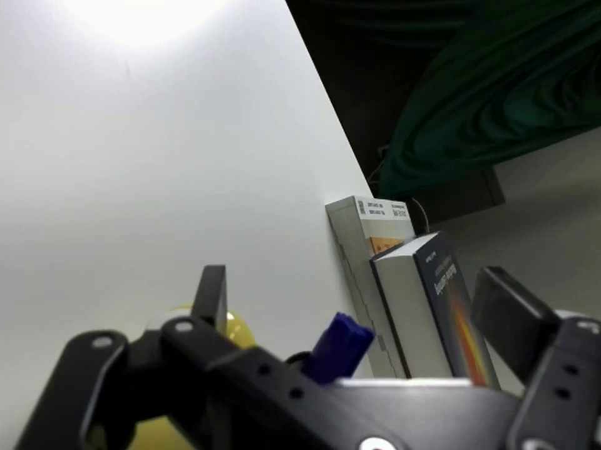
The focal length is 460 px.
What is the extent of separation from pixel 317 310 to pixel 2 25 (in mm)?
302

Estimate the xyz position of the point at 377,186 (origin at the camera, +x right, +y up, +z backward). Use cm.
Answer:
(37.8, 19.0, -230.2)

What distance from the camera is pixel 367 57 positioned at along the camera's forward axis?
2.574 metres

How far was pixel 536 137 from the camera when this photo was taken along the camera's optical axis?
2082mm

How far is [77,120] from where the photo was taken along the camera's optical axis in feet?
0.759

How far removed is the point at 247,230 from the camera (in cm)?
34.4

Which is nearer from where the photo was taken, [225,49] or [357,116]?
[225,49]

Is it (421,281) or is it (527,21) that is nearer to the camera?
(421,281)

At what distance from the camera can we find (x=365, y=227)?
48.3cm

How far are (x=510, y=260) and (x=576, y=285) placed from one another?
13.87 inches

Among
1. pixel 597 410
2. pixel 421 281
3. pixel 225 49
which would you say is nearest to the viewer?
pixel 597 410

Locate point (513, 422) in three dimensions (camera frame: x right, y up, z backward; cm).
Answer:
(3.5, -3.2, -7.8)

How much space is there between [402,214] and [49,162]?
0.499 meters

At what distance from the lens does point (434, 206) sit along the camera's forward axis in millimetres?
3008

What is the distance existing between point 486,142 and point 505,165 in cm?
93.0

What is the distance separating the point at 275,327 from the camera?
33.8 centimetres

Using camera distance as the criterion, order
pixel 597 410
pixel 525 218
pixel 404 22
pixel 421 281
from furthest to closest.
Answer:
1. pixel 525 218
2. pixel 404 22
3. pixel 421 281
4. pixel 597 410

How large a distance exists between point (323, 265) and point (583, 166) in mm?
2819

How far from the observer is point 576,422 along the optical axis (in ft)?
0.258

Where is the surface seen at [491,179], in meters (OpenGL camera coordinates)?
(1.155, 0.277, -2.896)

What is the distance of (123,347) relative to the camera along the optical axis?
0.103m

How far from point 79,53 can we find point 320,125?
0.340 metres

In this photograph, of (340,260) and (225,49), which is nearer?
(225,49)
